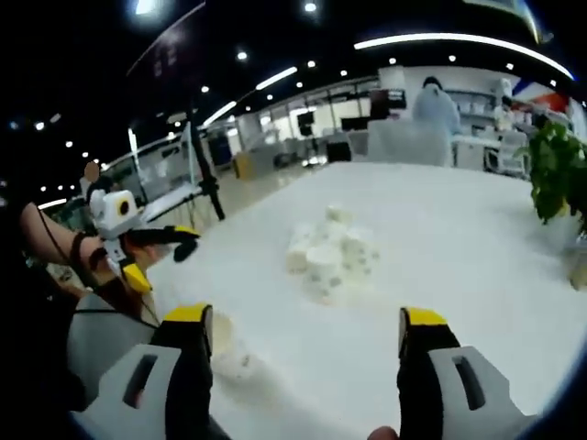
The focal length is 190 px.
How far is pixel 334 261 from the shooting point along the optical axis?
0.256m

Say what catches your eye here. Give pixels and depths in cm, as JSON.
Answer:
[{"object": "lone white paper cup", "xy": [229, 353], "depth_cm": 15.8}]

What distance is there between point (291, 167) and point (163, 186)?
3.727 m

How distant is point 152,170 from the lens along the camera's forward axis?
4.136m

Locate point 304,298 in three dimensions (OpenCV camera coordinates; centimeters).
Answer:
(0.1, 12.3, 30.4)

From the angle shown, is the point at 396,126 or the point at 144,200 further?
the point at 144,200

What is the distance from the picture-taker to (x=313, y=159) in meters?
4.876

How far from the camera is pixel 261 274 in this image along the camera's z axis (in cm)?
38.0

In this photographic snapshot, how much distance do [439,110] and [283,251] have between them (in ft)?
7.272

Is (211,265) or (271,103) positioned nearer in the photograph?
(211,265)

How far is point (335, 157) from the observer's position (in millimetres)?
4322

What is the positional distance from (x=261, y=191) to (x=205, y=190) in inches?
128.04

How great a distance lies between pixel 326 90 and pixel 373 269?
18.765 ft

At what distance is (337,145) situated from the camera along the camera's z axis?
418.3 cm

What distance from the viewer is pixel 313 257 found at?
0.267 meters

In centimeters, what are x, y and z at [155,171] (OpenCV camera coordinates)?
(-418.3, -146.2, 419.9)

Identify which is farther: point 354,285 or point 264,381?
point 354,285

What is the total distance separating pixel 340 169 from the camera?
106.3 cm
